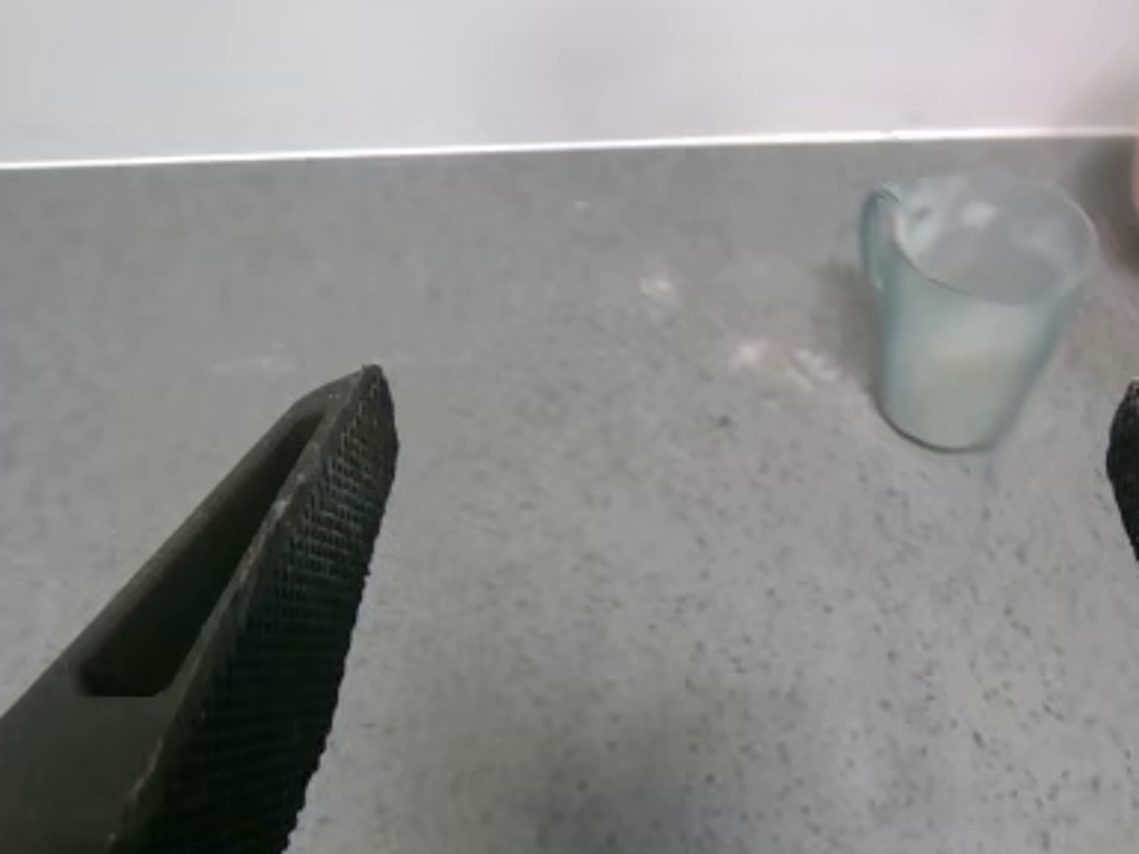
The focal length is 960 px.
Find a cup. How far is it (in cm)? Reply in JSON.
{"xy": [968, 309], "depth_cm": 38.8}
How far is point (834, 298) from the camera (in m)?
0.54
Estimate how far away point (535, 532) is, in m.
0.45
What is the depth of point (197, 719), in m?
0.07
